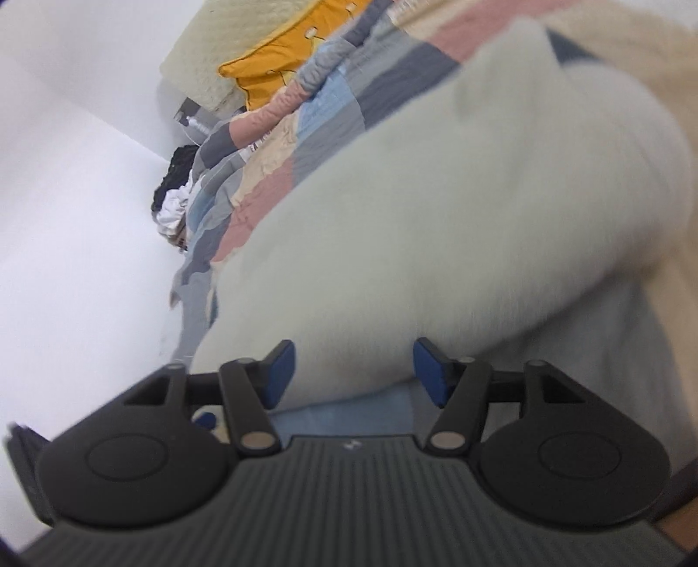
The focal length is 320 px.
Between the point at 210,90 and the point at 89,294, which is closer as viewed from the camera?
the point at 89,294

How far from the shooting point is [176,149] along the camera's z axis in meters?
1.45

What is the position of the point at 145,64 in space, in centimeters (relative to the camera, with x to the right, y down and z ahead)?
(-100.2, -97.1, 105.6)

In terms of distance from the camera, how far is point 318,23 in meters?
0.82

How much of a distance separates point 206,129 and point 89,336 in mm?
1064

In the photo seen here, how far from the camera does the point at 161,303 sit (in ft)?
3.97

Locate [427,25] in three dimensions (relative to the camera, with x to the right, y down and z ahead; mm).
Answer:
(137, -462, 476)

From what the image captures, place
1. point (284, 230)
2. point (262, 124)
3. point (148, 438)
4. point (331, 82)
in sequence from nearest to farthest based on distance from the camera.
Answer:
1. point (148, 438)
2. point (284, 230)
3. point (331, 82)
4. point (262, 124)

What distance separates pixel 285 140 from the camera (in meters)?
0.73

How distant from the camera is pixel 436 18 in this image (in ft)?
1.53

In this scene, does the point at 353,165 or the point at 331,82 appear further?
the point at 331,82

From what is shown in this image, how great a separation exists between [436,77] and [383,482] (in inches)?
17.79

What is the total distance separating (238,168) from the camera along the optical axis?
0.84 m

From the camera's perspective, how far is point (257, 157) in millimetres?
800

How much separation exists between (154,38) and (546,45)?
159.6 centimetres

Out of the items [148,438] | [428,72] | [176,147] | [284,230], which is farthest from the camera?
[176,147]

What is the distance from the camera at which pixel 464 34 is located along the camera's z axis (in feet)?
1.24

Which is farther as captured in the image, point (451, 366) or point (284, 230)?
point (284, 230)

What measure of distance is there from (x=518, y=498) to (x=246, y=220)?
0.68 meters

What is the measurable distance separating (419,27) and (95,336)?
4.594 feet

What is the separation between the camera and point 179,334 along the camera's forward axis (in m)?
0.60

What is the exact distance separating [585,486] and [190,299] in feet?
2.33

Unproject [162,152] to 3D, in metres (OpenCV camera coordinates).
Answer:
(-1.082, -0.649, 1.486)
